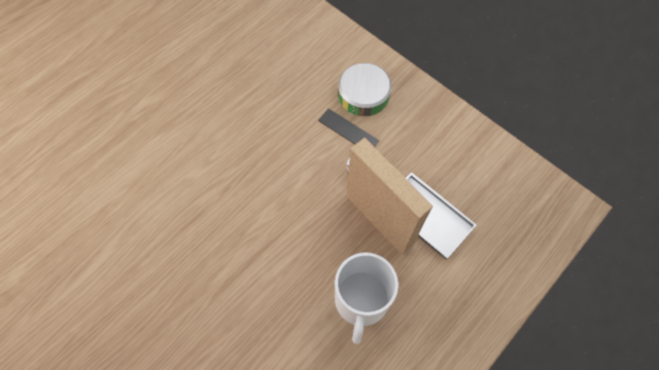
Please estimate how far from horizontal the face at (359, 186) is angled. 90°
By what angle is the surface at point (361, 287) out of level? 0°
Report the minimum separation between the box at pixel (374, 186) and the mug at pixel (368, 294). 0.047 meters
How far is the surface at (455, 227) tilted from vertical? 90°
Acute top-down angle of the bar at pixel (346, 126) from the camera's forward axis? 54°
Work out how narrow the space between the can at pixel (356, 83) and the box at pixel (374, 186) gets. 0.121 meters
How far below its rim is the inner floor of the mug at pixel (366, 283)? 0.085 meters
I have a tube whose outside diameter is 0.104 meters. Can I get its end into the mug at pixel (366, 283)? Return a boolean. false
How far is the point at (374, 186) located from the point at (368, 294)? 0.160 meters
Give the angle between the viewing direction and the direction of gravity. 24°
